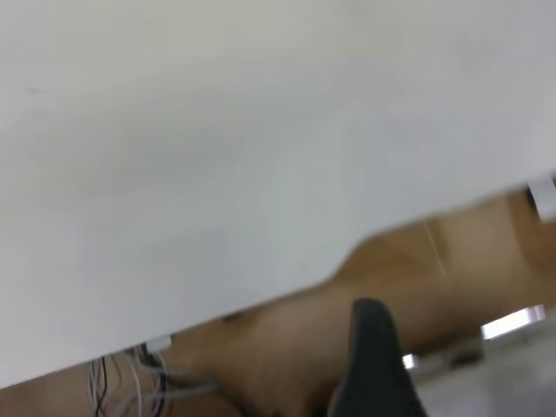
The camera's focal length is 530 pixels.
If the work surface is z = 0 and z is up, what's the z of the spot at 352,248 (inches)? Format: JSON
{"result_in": 0.0}
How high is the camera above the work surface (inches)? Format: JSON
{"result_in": 17.5}
